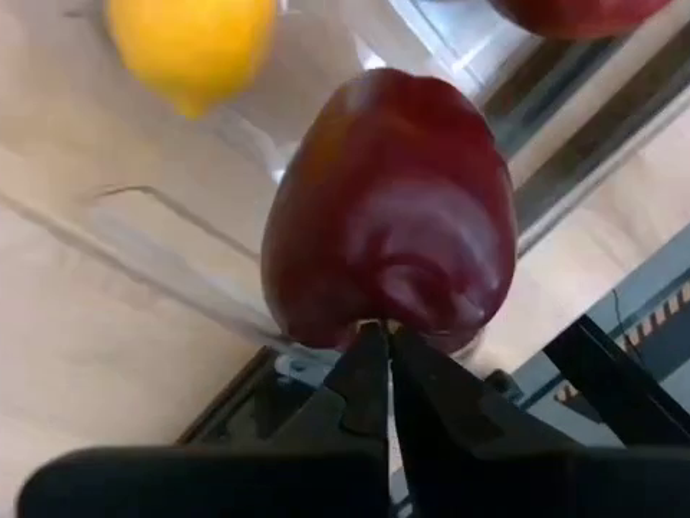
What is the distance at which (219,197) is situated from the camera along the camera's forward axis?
22.3 centimetres

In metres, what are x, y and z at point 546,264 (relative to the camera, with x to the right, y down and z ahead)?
(0.130, 0.003, 0.299)

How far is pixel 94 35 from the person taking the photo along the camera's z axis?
0.571ft

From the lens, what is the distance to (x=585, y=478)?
3.6 centimetres

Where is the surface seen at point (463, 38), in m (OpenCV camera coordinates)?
(0.053, -0.099, 0.208)

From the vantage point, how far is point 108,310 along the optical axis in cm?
24.3

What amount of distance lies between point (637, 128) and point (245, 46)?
20.4 cm

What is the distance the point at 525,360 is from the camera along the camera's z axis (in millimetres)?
355

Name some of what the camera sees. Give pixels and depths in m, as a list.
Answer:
- lemon (193,52): 0.141 m
- dark red apple (388,209): 0.109 m

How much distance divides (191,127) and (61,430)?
210 mm

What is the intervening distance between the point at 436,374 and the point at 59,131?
186 millimetres

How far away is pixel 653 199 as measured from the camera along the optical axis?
0.29 metres

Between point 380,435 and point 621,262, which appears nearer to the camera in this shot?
point 380,435

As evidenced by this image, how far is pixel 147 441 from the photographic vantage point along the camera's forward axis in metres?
0.31

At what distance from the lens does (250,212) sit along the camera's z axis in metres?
0.23

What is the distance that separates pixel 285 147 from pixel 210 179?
0.04 m

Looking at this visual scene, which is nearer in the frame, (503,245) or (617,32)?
(503,245)

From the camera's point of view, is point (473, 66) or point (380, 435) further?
point (473, 66)
